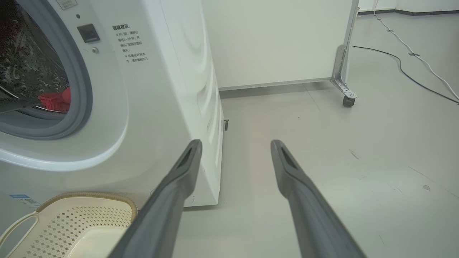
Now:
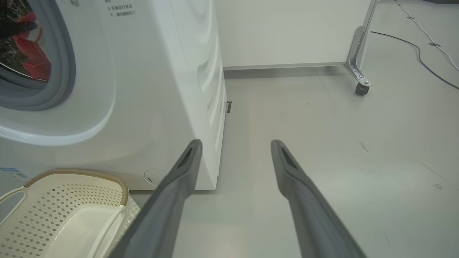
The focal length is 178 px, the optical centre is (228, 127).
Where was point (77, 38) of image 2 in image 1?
[96, 77]
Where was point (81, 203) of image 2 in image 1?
[89, 226]
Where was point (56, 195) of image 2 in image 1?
[65, 218]
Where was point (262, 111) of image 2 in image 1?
[257, 127]
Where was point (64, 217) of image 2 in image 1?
[73, 240]
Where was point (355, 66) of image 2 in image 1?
[340, 80]
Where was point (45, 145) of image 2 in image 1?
[58, 171]
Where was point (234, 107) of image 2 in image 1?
[231, 125]
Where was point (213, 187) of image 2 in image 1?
[216, 202]
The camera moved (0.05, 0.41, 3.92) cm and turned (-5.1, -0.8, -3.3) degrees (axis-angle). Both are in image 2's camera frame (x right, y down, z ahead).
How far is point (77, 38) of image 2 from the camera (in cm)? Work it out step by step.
Same point in image 1: (96, 77)
Lens distortion: too large to triangulate
Depth ≈ 20.7 cm
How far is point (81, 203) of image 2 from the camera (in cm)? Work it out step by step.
Same point in image 1: (89, 226)
Lens distortion: too large to triangulate
Depth ≈ 44.0 cm
